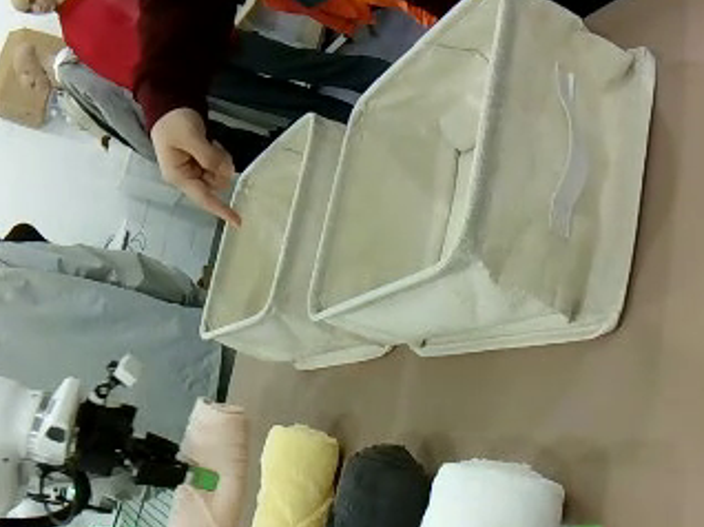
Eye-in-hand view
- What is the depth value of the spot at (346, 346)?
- 81.8 centimeters
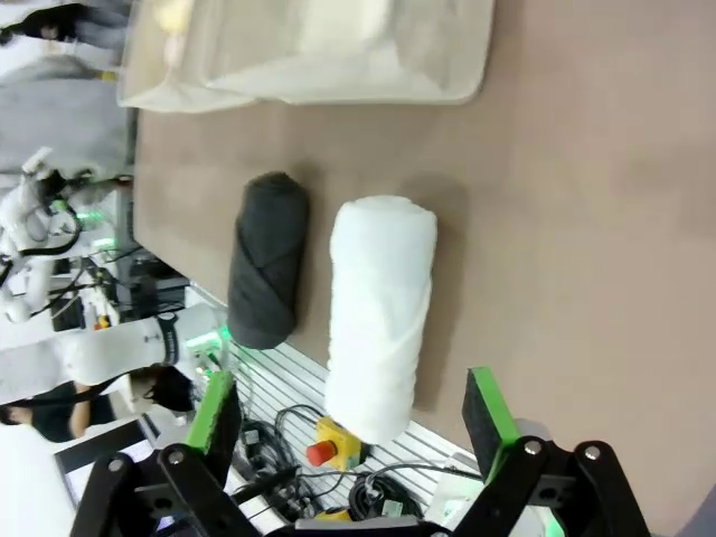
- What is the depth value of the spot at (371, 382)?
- 33.7 centimeters
